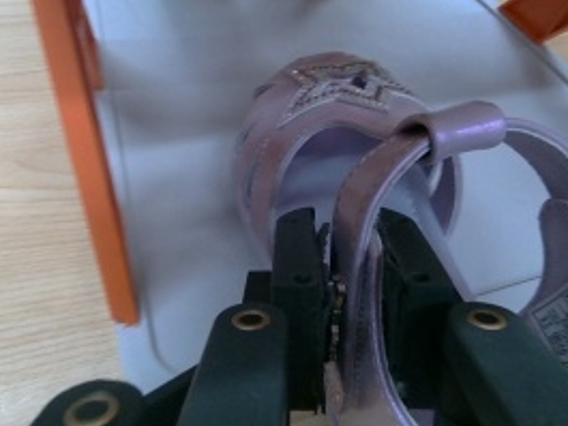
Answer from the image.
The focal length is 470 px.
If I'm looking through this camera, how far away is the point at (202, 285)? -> Around 14.6 cm.
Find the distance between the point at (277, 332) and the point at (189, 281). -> Around 8.5 cm.
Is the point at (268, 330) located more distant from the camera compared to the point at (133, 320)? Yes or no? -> No.
